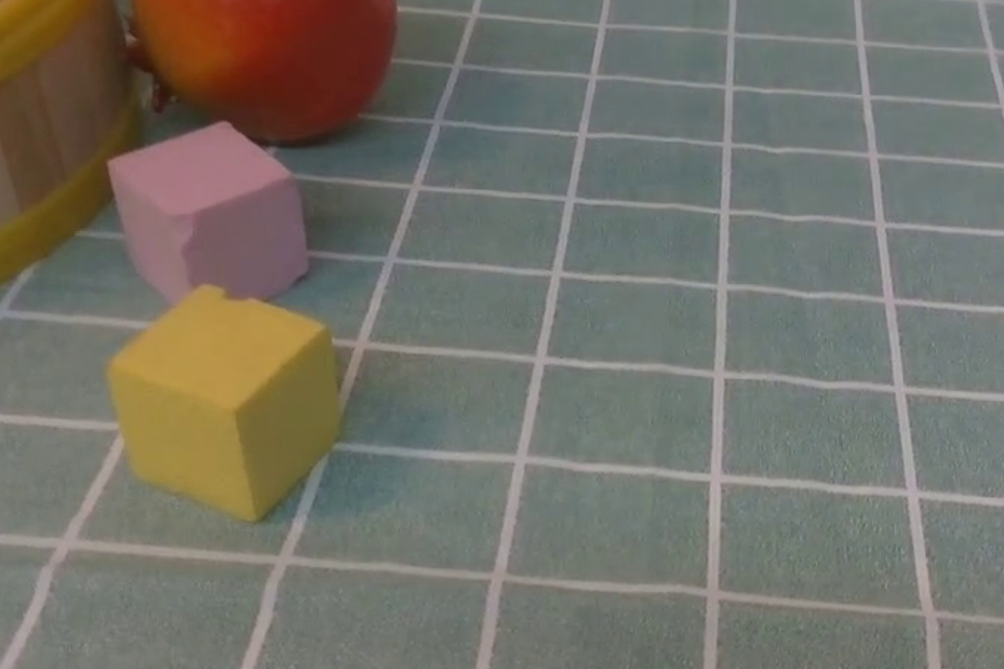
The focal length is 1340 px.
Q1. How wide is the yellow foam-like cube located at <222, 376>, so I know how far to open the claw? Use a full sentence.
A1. A gripper closing on the yellow foam-like cube located at <222, 376> needs an opening of about 0.054 m.

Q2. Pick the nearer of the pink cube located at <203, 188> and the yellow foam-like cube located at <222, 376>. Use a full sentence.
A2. In this photo, of the pink cube located at <203, 188> and the yellow foam-like cube located at <222, 376>, the one closer to the camera is the yellow foam-like cube.

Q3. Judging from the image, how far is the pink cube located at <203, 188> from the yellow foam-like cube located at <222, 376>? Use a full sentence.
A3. The Euclidean distance from the pink cube located at <203, 188> to the yellow foam-like cube located at <222, 376> measures 0.078 m.

